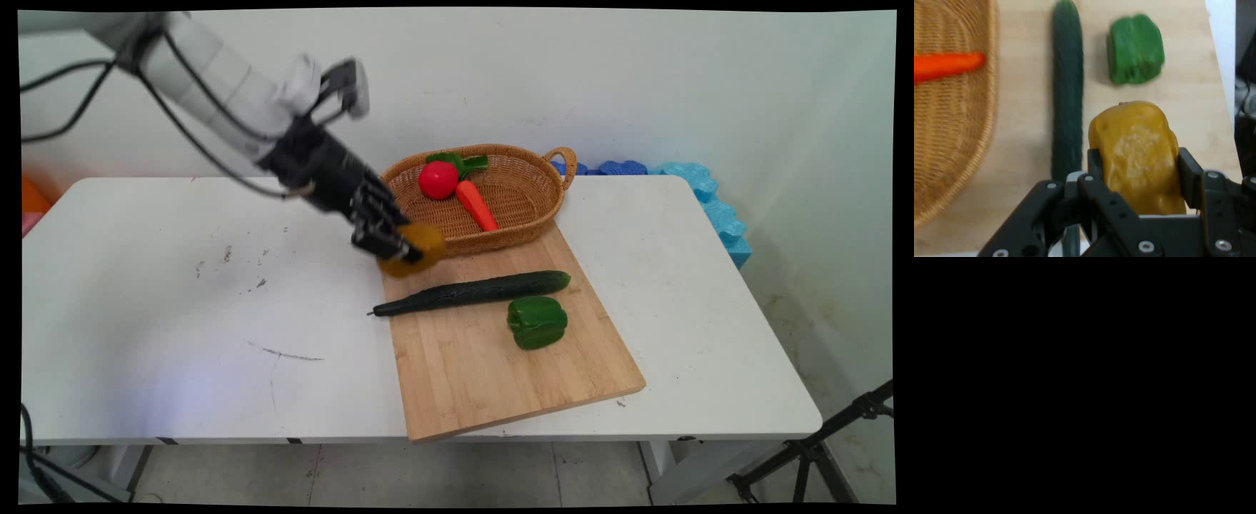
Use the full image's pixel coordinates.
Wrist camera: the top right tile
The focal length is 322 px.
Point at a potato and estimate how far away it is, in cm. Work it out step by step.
Position in the image: (1138, 155)
Opposite edges: (1102, 164), (1177, 155)
Size in pixels = sqrt((1177 - 1102)**2 + (164 - 155)**2) = 76 px
Real size ~ 4.3 cm
Depth = focal length * real size / size in pixels = 322 * 4.3 / 76 = 18.2 cm
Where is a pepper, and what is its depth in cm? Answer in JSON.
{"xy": [1135, 49], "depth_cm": 38.2}
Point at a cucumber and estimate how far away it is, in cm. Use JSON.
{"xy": [1066, 91], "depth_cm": 38.1}
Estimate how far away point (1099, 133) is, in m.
0.188
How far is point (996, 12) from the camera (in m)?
0.359
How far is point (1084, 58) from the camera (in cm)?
44.0
